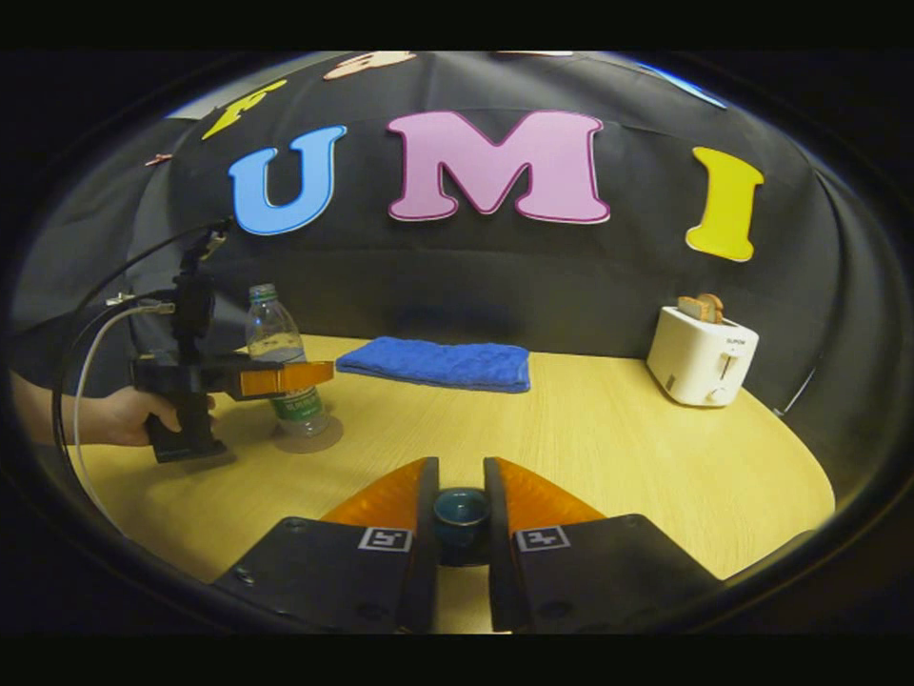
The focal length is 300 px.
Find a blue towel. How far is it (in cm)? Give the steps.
Location: (485, 365)
Edges: (341, 355), (526, 369)
Apparent span = √((526 - 341)² + (369 - 355)²) = 186 px
Actual span ≈ 34.8 cm
Distance = focal length · actual span / apparent span = 300 · 34.8 / 186 = 56.1 cm
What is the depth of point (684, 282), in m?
0.46
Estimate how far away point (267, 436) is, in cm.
33.3
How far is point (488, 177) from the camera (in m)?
0.45
